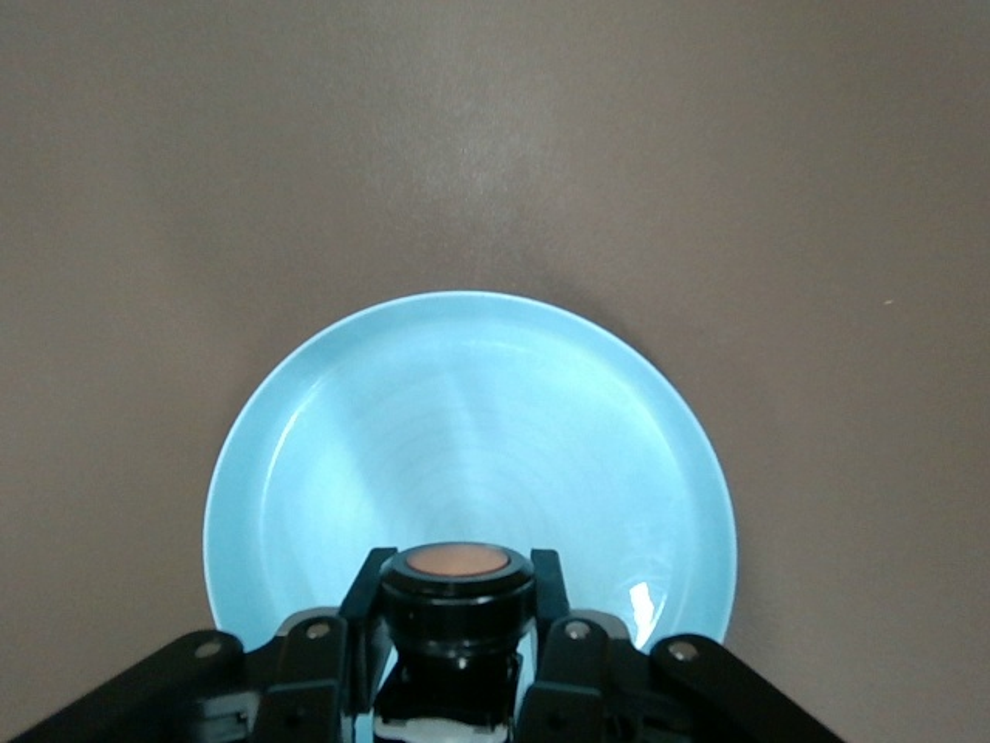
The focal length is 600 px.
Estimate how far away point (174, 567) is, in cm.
23.1
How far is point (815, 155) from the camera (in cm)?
21.2
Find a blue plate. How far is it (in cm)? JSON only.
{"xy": [475, 417], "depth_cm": 21.9}
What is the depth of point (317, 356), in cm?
20.8
